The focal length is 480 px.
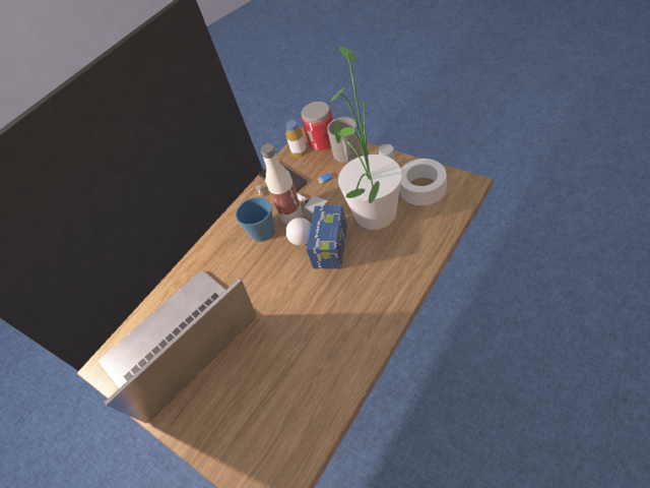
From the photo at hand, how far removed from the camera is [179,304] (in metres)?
1.123

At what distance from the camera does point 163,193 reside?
147.7cm

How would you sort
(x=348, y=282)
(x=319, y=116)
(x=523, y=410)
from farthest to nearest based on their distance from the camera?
(x=523, y=410) → (x=319, y=116) → (x=348, y=282)

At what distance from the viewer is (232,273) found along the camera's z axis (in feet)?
3.820

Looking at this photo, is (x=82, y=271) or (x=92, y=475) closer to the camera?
(x=82, y=271)

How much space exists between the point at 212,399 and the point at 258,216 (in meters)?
0.464

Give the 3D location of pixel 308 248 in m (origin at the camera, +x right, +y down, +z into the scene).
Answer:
(-0.037, 0.010, 1.068)

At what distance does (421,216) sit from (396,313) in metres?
0.273

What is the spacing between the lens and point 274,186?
111.8 centimetres

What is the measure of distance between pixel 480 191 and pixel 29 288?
1160 mm

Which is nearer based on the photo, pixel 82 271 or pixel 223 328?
pixel 223 328

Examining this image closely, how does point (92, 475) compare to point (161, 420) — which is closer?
point (161, 420)

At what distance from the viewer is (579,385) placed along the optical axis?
1619mm

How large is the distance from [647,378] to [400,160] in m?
1.136

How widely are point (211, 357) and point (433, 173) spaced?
686mm

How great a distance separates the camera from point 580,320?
5.754 feet

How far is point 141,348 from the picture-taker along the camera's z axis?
106.9 cm

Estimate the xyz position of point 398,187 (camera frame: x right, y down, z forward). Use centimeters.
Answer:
(16.5, -12.6, 107.6)

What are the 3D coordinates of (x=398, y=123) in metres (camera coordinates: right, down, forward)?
(0.398, -0.651, 2.599)

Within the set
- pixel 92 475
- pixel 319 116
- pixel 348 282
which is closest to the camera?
pixel 348 282

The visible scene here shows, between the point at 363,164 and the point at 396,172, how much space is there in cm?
7.8

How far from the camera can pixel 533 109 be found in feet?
8.105

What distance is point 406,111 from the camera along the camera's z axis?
8.687 ft
